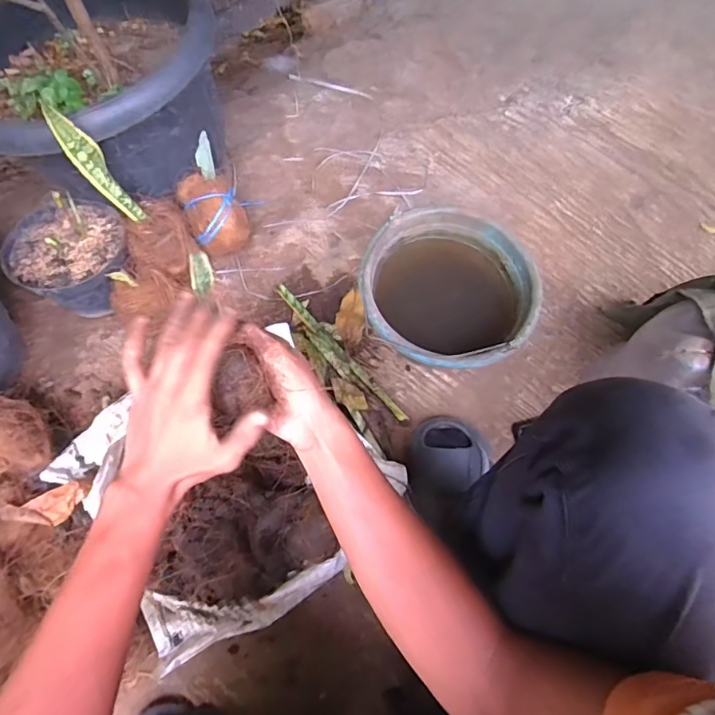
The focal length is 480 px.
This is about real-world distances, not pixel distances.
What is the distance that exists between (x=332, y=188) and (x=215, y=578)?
688 millimetres

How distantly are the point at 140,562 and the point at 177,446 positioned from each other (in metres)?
0.08

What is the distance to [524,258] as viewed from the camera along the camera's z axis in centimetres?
68.0

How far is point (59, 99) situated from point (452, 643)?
2.758ft

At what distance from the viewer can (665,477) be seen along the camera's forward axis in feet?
0.86

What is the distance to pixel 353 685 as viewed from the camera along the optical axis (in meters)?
0.64

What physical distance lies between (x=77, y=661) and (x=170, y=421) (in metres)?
0.15

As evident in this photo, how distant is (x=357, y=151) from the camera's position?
944mm

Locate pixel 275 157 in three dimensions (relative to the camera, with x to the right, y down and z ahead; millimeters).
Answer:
(-169, -415, 969)

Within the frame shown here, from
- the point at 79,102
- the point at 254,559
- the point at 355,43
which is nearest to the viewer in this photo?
the point at 254,559

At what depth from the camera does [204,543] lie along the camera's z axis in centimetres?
60.6

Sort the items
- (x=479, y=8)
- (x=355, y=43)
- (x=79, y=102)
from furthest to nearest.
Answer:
(x=479, y=8) > (x=355, y=43) > (x=79, y=102)

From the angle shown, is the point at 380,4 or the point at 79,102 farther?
the point at 380,4

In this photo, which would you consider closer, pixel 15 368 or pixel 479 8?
pixel 15 368

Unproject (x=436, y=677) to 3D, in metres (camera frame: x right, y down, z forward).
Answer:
(0.061, 0.247, 0.380)

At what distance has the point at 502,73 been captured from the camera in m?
1.11

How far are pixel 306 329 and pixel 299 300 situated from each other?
64 mm

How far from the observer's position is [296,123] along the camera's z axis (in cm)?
99.7

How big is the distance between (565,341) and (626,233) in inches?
10.50

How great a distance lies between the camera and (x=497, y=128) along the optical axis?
97.4 cm

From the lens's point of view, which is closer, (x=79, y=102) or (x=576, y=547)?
(x=576, y=547)

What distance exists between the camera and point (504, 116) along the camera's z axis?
3.203 feet

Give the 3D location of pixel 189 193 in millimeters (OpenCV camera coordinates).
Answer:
(-269, -265, 757)
